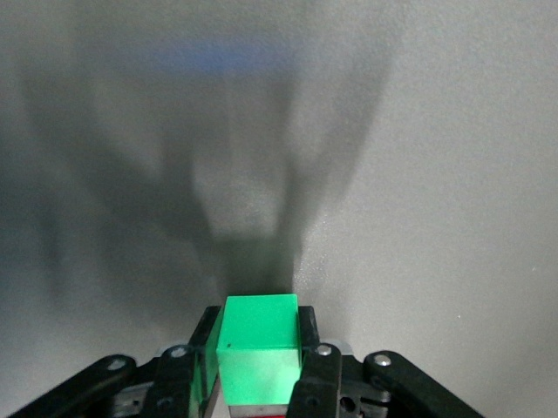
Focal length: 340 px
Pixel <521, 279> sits 19.4 cm from the camera.
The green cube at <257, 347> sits 13.1 cm from the camera.
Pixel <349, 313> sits 20.2 cm from the camera.
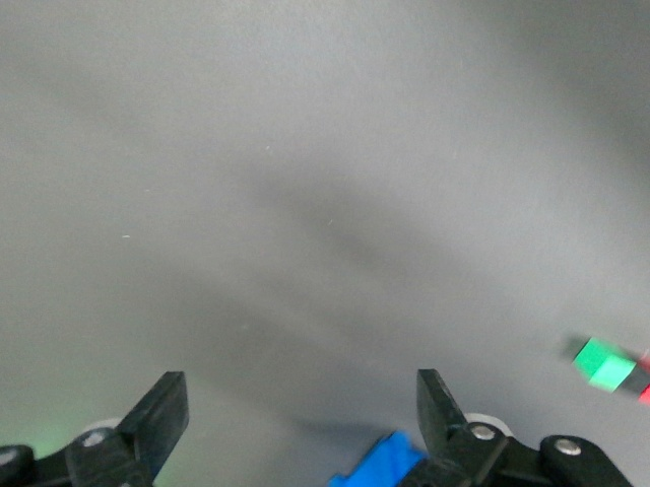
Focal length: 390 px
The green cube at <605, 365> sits 44.5 cm from the camera.
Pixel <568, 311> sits 45.0 cm from the camera.
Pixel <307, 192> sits 39.1 cm from the camera.
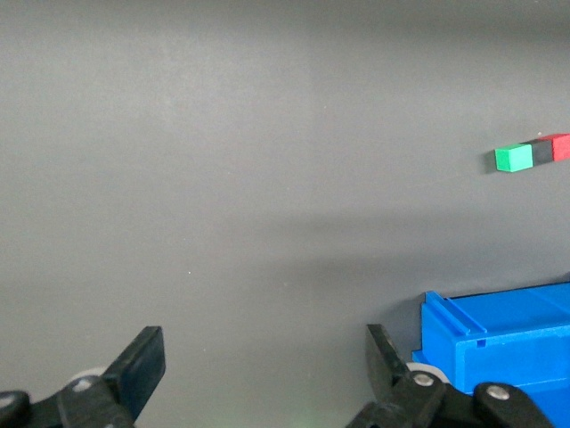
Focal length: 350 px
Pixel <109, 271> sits 55.9 cm from the camera.
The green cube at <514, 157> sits 53.7 cm from the camera.
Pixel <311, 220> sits 56.5 cm from the camera.
